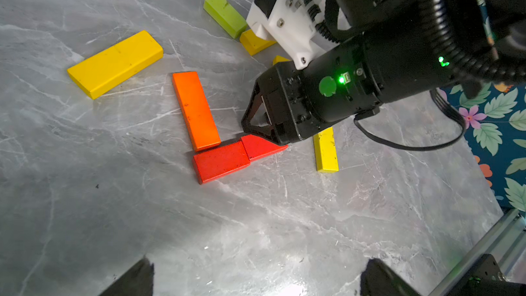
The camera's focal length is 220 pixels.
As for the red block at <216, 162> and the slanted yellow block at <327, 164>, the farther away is the slanted yellow block.
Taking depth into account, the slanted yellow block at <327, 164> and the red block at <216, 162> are 16 centimeters apart.
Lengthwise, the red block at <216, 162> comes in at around 6 centimeters.
